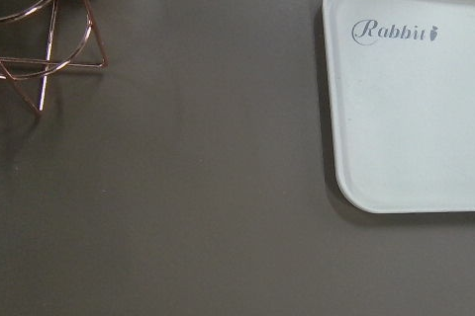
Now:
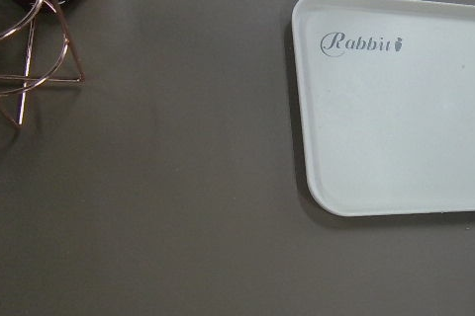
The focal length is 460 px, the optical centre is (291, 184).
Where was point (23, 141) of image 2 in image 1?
[43, 128]
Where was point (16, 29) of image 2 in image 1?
[37, 7]
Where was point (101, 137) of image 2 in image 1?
[123, 125]
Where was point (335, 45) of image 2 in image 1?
[368, 33]
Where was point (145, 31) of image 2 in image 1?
[171, 15]
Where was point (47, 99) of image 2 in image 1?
[69, 84]
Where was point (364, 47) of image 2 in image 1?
[398, 36]
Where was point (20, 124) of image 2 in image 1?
[40, 110]
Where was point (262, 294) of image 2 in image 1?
[287, 293]
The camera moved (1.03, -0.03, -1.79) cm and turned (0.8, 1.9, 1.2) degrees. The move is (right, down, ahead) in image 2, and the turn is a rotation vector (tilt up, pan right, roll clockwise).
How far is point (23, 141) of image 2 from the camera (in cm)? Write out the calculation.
Match in image 1: (43, 128)
Lens distortion: small
Corrected for the turn = (43, 128) rotated by (-0.8, -1.9, -1.2) degrees = (22, 139)
Shift in y = 139 - 141 = -2 px, too small to triangulate
Estimated depth ≈ 35.5 cm
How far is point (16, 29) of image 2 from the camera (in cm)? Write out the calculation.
Match in image 1: (37, 7)
Lens distortion: small
Corrected for the turn = (37, 7) rotated by (-0.8, -1.9, -1.2) degrees = (14, 17)
Shift in y = 17 - 29 = -12 px
Pixels from centre = 17 - 184 = -167 px
Depth = (focal length × move down - pixels from centre × move ahead) / shift = (460 × (-0.03) - (-167) × (-1.79)) / (-12) = (-13.8 - 298.93) / (-12) = -312.73 / (-12) = 26.1 cm
